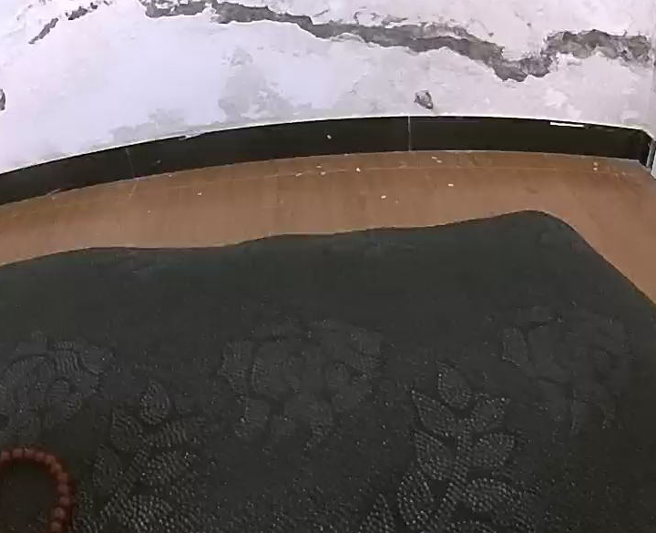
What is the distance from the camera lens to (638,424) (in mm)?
271

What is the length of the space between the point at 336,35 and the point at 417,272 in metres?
1.201

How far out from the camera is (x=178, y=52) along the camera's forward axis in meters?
1.386

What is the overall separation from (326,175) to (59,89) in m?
0.771

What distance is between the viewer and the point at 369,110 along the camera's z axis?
1.534 meters

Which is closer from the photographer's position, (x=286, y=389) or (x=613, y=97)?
(x=286, y=389)

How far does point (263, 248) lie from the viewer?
1.352 ft

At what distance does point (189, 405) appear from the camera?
0.943ft

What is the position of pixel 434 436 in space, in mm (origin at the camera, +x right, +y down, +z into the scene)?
(55, 82, 269)

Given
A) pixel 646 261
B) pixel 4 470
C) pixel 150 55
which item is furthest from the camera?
pixel 150 55

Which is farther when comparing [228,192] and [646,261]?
[228,192]

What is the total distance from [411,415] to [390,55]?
134.6 centimetres

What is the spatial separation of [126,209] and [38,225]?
0.262 metres

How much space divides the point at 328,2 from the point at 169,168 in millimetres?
655

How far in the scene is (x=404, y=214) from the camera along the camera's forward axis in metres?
1.324

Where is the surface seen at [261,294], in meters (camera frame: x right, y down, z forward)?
(-0.043, 0.018, 0.364)

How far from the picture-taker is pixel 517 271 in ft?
1.256

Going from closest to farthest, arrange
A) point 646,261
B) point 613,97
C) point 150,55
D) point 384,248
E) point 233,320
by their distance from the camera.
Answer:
point 233,320, point 384,248, point 646,261, point 150,55, point 613,97

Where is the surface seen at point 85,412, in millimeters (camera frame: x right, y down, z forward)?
(-135, 79, 284)

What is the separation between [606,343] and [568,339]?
0.027 m

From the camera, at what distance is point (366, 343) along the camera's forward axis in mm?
323

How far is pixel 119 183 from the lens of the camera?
1.552 metres

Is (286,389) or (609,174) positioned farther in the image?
(609,174)
